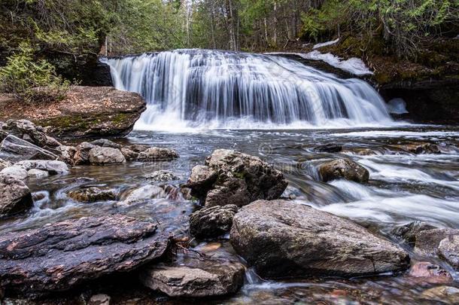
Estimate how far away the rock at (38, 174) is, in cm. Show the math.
Edges: (27, 173), (49, 174)
Physical span ~ 35.6 cm
Span in pixels = sqrt((49 - 27)**2 + (174 - 173)**2) = 22 px
Focal length ~ 320 px
Depth = focal length * physical span / span in pixels = 320 * 35.6 / 22 = 517.8 cm
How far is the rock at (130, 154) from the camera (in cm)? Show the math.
Edges: (120, 149), (137, 157)
Physical span ~ 39.0 cm
Span in pixels = sqrt((137 - 120)**2 + (157 - 149)**2) = 19 px
Depth = focal length * physical span / span in pixels = 320 * 39.0 / 19 = 656.8 cm
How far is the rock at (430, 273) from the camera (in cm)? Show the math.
Edges: (409, 268), (452, 279)
Physical span ~ 34.1 cm
Span in pixels = sqrt((452 - 409)**2 + (279 - 268)**2) = 44 px
Depth = focal length * physical span / span in pixels = 320 * 34.1 / 44 = 248.0 cm
